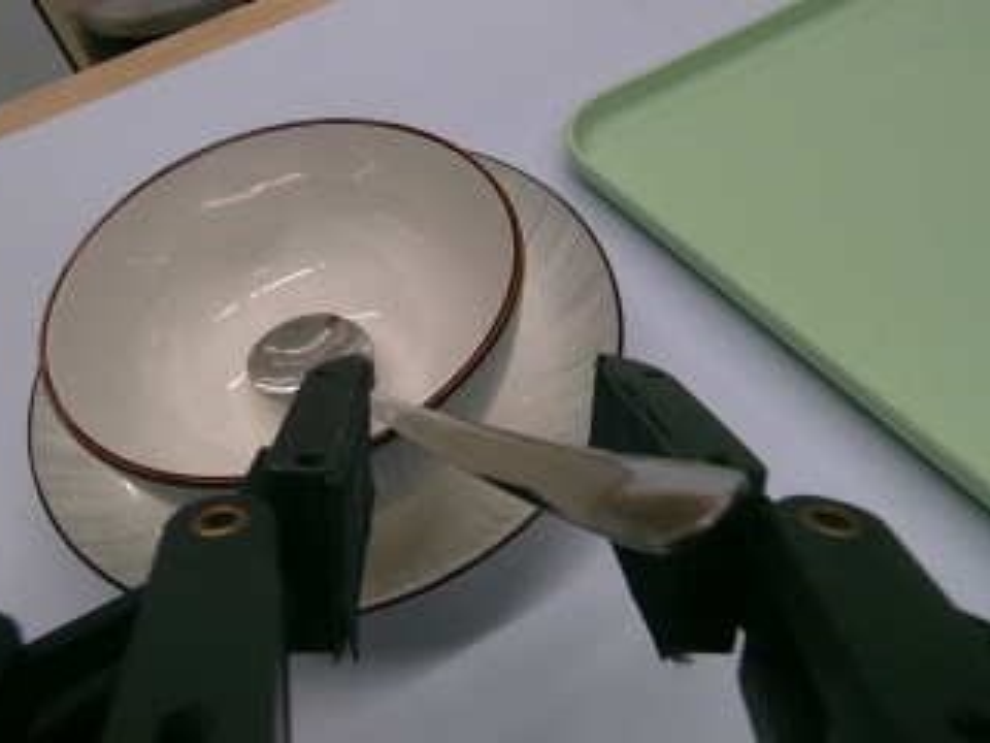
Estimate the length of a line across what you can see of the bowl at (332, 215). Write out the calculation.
Real size: about 11.4 cm
Opposite edges: (42, 368), (516, 226)
Size in the image = sqrt((516 - 42)^2 + (368 - 226)^2) = 495 px
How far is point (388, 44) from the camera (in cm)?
35.6
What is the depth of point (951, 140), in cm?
24.6
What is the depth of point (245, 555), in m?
0.065
